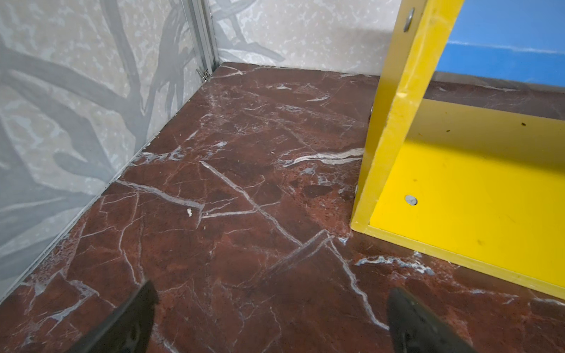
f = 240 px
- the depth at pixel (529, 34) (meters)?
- 0.101 m, roughly.
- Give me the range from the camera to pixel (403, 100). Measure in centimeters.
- The camera is 11.8 cm from pixel (403, 100).
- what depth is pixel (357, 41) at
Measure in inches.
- It's about 15.0 in away.
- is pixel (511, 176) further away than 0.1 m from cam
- Yes.
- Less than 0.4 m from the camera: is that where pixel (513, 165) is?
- Yes.
